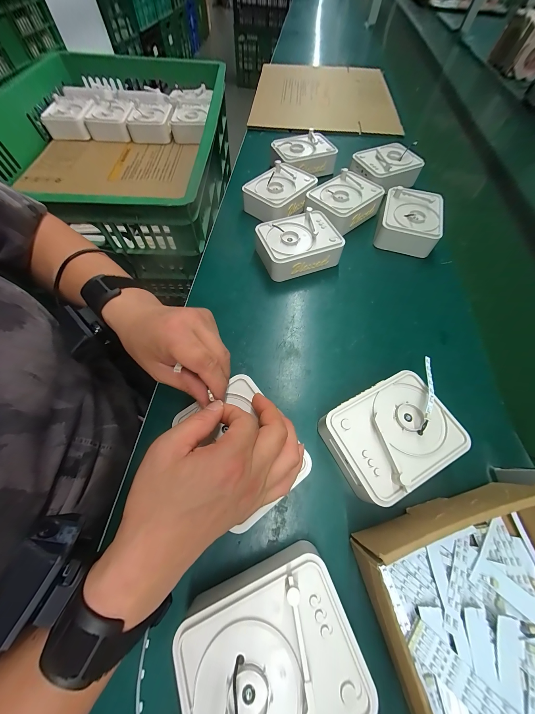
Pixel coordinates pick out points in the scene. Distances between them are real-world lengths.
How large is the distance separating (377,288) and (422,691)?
0.405m

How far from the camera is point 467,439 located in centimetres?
23.1

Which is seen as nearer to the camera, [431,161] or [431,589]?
[431,589]

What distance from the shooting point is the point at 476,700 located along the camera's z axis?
17.2 cm

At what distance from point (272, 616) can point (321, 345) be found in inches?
10.73

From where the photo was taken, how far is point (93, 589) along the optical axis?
134 millimetres

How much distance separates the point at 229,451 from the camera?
0.512 feet

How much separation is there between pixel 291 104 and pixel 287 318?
35.16 inches

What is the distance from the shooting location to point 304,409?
286 mm

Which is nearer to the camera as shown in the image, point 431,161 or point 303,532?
point 303,532

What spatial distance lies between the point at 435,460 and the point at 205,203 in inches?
22.64

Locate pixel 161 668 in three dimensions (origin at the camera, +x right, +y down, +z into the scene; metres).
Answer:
(-0.085, 0.249, 0.183)

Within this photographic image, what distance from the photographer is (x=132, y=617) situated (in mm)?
139

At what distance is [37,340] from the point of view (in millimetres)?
220

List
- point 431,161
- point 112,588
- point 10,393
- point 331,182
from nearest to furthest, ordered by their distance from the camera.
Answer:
point 112,588, point 10,393, point 331,182, point 431,161

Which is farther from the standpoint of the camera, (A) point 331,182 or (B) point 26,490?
(A) point 331,182

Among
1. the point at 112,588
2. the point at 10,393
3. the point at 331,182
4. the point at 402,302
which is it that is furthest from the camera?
the point at 331,182

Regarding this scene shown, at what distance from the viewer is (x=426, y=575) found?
0.210 m

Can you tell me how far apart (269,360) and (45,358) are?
238 millimetres

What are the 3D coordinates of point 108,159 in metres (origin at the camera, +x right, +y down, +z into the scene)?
(-0.411, -0.513, 0.592)

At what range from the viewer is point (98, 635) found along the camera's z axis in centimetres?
12.8

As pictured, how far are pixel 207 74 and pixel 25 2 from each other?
3.534ft

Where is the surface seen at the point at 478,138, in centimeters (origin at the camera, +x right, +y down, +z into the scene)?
(63.7, -65.9, 69.0)
